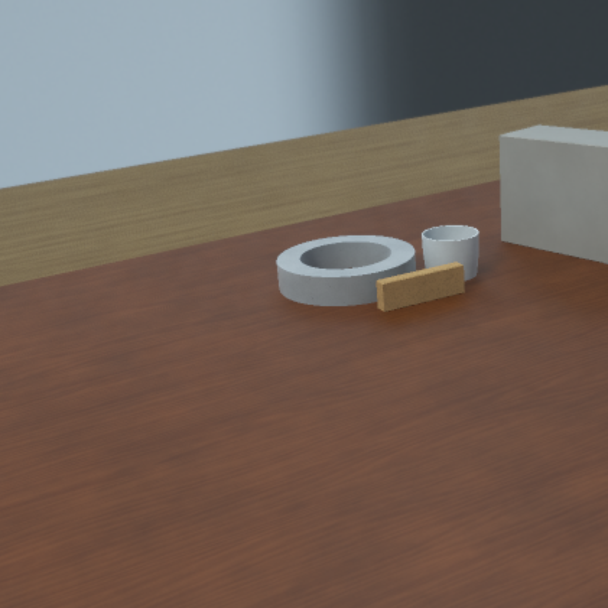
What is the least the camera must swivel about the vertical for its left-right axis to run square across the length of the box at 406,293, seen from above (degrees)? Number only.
68
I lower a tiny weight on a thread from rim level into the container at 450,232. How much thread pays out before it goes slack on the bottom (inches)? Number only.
1.2
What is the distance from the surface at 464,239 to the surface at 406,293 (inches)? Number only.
3.0
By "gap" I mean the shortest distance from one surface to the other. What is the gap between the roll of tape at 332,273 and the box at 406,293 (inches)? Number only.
0.6
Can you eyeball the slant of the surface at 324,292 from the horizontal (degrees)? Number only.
90
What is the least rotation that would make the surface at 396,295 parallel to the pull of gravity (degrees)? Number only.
0
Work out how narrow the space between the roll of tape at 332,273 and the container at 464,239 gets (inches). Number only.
0.3
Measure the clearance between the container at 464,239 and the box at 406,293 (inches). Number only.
0.6
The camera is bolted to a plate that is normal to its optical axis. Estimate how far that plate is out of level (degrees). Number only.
70
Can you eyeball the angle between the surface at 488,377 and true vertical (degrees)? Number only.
90
